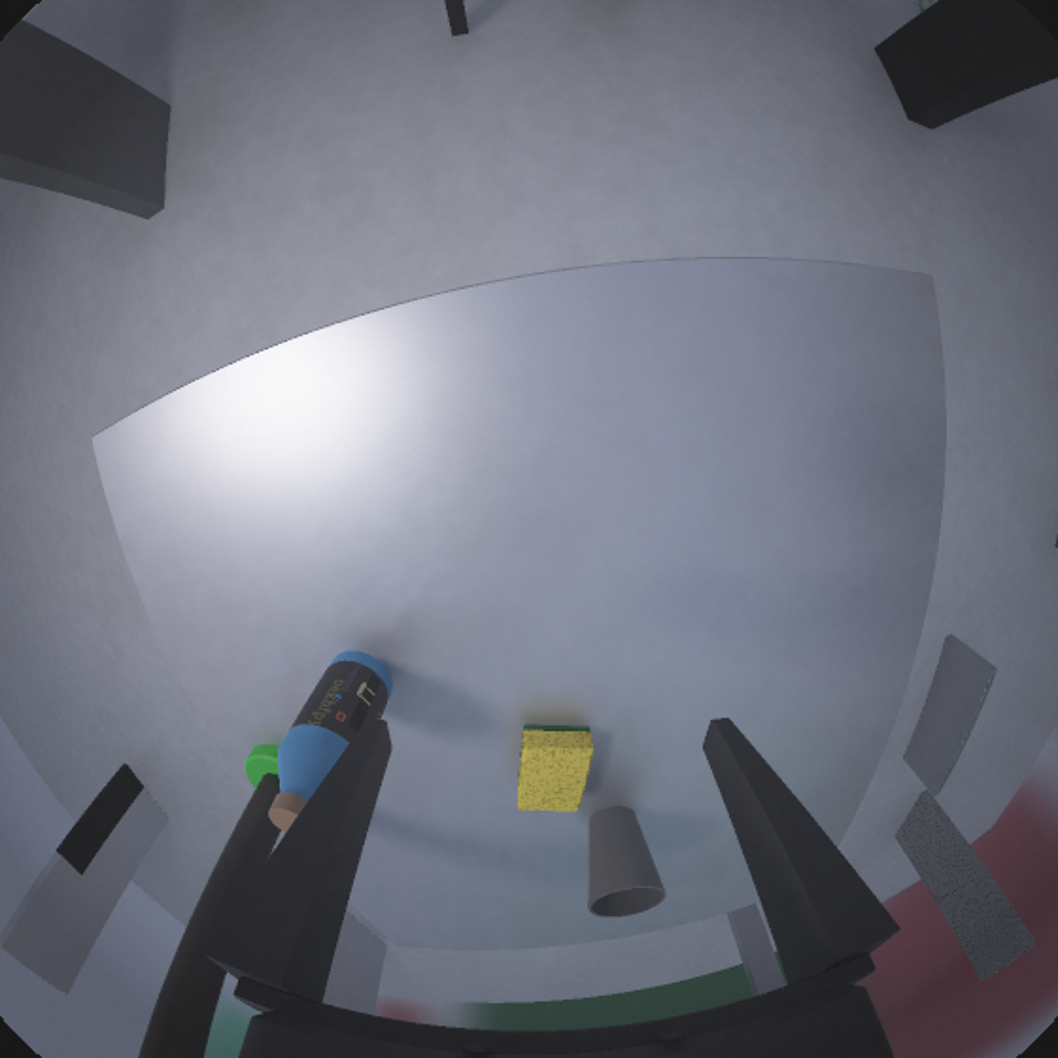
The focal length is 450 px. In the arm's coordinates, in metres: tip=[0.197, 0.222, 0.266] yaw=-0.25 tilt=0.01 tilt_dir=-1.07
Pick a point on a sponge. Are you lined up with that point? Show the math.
Sponge: at (554, 767)
Where the gripper would land: (536, 550)
Offset right in the image ≈ 0.020 m
Offset up in the image ≈ -0.183 m
Image right, in the arm's axes = (cos(yaw), sin(yaw)) = (cos(-0.25), sin(-0.25)) = (0.969, -0.247)
Image up, in the arm's axes = (-sin(yaw), cos(yaw)) = (0.247, 0.969)
Move = offset right × image right + offset up × image up = 0.020 × (0.969, -0.247) + (-0.183) × (0.247, 0.969) = (-0.026, -0.182) m
New position = tip + move = (0.197, 0.222) + (-0.026, -0.182) = (0.171, 0.040) m
Distance to move = √((-0.026)² + (-0.182)²) = 0.184 m
Lined up (within 0.02 m)? 0.184 ≥ 0.02, so no
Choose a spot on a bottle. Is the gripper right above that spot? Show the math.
Bottle: at (327, 728)
Where the gripper would land: (536, 550)
Offset right in the image ≈ -0.132 m
Offset up in the image ≈ -0.092 m
Image right, in the arm's axes = (cos(yaw), sin(yaw)) = (cos(-0.25), sin(-0.25)) = (0.969, -0.247)
Image up, in the arm's axes = (-sin(yaw), cos(yaw)) = (0.247, 0.969)
Move = offset right × image right + offset up × image up = -0.132 × (0.969, -0.247) + (-0.092) × (0.247, 0.969) = (-0.151, -0.057) m
New position = tip + move = (0.197, 0.222) + (-0.151, -0.057) = (0.046, 0.165) m
Distance to move = √((-0.151)² + (-0.057)²) = 0.161 m
Lined up (within 0.02 m)? 0.161 ≥ 0.02, so no
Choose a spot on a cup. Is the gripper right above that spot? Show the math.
Cup: at (620, 866)
Where the gripper would land: (536, 550)
Offset right in the image ≈ 0.082 m
Offset up in the image ≈ -0.276 m
Image right, in the arm's axes = (cos(yaw), sin(yaw)) = (cos(-0.25), sin(-0.25)) = (0.969, -0.247)
Image up, in the arm's axes = (-sin(yaw), cos(yaw)) = (0.247, 0.969)
Move = offset right × image right + offset up × image up = 0.082 × (0.969, -0.247) + (-0.276) × (0.247, 0.969) = (0.011, -0.288) m
New position = tip + move = (0.197, 0.222) + (0.011, -0.288) = (0.208, -0.066) m
Distance to move = √(0.011² + (-0.288)²) = 0.288 m
Lined up (within 0.02 m)? 0.288 ≥ 0.02, so no
